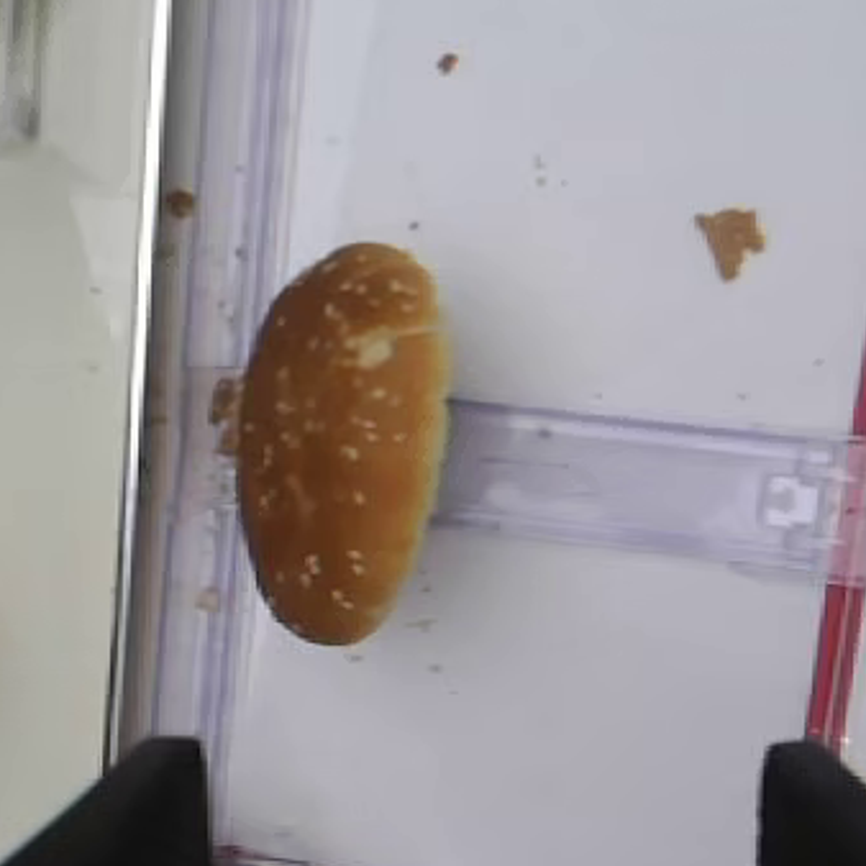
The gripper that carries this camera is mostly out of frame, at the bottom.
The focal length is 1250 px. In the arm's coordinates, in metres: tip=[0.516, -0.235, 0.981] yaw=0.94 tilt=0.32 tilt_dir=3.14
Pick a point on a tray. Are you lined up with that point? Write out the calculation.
Tray: pixel (47, 429)
Where the gripper would land: (634, 523)
Gap right in the picture ≈ -0.159 m
Gap up in the picture ≈ 0.021 m
Picture right, in the arm's axes = (cos(yaw), sin(yaw)) = (cos(0.94), sin(0.94)) = (0.590, 0.808)
Picture up, in the arm's axes = (-sin(yaw), cos(yaw)) = (-0.808, 0.590)
Move = gap right · picture right + gap up · picture up = -0.159 · (0.590, 0.808) + 0.021 · (-0.808, 0.590) = (-0.111, -0.116) m
New position = tip + move = (0.516, -0.235) + (-0.111, -0.116) = (0.405, -0.351) m
Length of the move = √((-0.111)² + (-0.116)²) = 0.161 m
Lined up (within 0.02 m)? 0.161 ≥ 0.02, so no
